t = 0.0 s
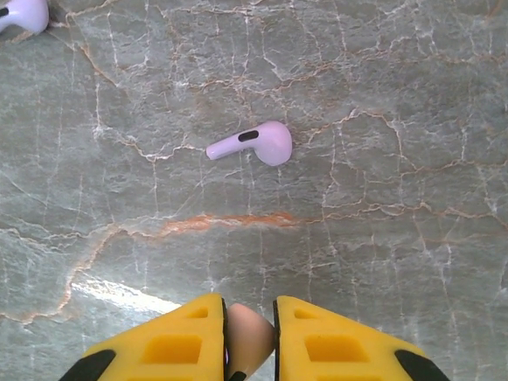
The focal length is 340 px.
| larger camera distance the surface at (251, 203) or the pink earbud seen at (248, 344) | the surface at (251, 203) |
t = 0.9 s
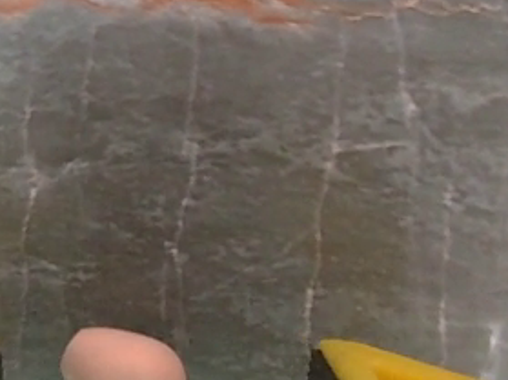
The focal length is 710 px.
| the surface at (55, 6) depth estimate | 8.5 cm |
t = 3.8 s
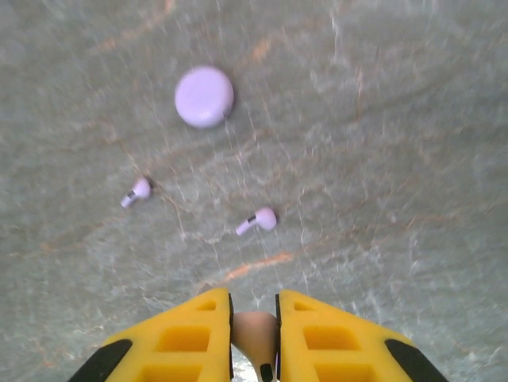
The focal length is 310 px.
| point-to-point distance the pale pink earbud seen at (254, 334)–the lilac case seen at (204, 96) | 20.1 cm |
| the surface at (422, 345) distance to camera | 19.1 cm |
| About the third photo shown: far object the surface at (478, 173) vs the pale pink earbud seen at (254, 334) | the surface at (478, 173) |
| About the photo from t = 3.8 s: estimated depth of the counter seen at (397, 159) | 21.2 cm |
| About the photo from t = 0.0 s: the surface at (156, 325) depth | 7.3 cm |
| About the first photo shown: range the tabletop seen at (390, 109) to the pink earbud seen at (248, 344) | 9.9 cm |
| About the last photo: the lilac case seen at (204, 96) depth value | 24.3 cm |
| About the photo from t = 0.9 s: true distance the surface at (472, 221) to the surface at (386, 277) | 1.4 cm |
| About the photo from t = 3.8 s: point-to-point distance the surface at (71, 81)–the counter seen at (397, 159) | 32.0 cm |
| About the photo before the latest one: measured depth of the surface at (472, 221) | 10.1 cm |
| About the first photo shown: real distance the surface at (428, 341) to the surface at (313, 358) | 8.3 cm |
